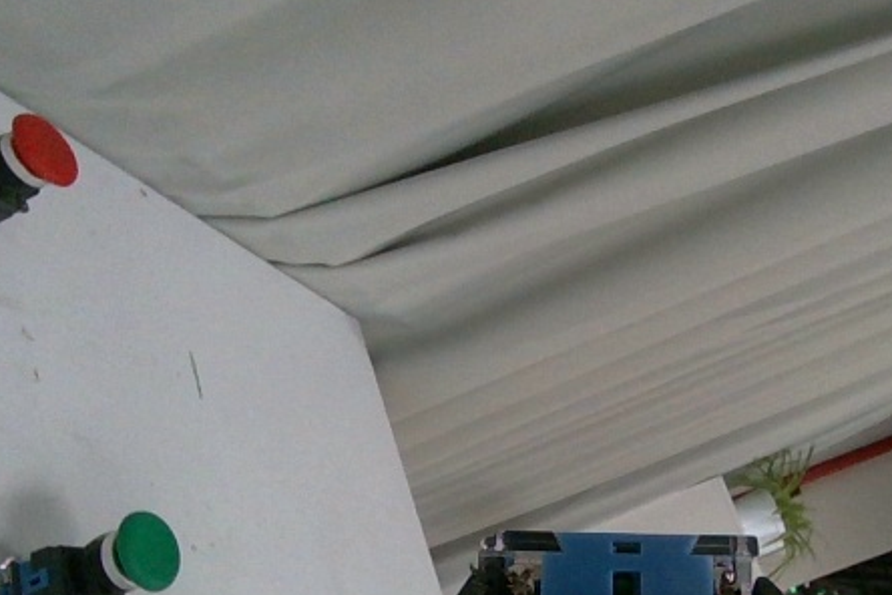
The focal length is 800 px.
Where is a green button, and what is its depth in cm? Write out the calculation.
Location: (145, 547)
Edge pixels: (128, 514), (165, 588)
Apparent size = sqrt((165 - 128)^2 + (588 - 514)^2) = 83 px
Actual size: about 3.8 cm
Distance = focal length * actual size / apparent size = 800 * 3.8 / 83 = 36.6 cm
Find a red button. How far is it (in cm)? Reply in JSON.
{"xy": [43, 149], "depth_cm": 40.2}
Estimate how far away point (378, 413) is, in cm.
92.9
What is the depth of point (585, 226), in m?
0.787
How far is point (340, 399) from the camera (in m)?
0.847
